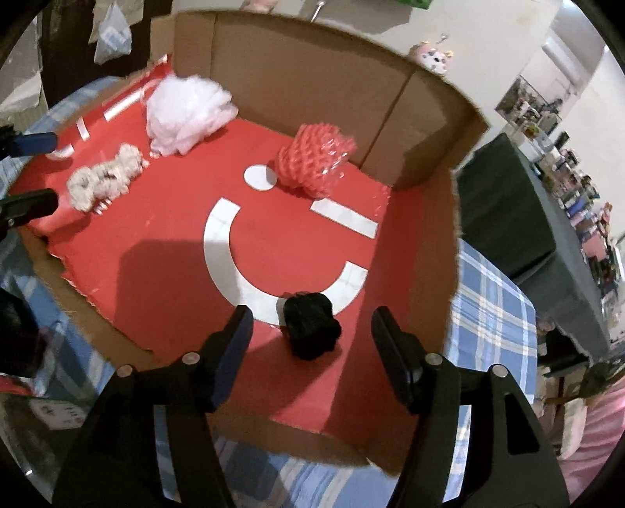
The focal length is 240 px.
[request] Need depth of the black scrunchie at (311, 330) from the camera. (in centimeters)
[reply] Roughly 13 cm
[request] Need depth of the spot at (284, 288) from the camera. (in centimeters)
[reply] Roughly 17 cm
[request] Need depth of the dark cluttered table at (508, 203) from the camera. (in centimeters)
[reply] Roughly 57 cm
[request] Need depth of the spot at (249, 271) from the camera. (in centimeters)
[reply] Roughly 17 cm
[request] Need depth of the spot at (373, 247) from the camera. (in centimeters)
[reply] Roughly 21 cm
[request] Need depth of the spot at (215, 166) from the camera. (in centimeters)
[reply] Roughly 21 cm
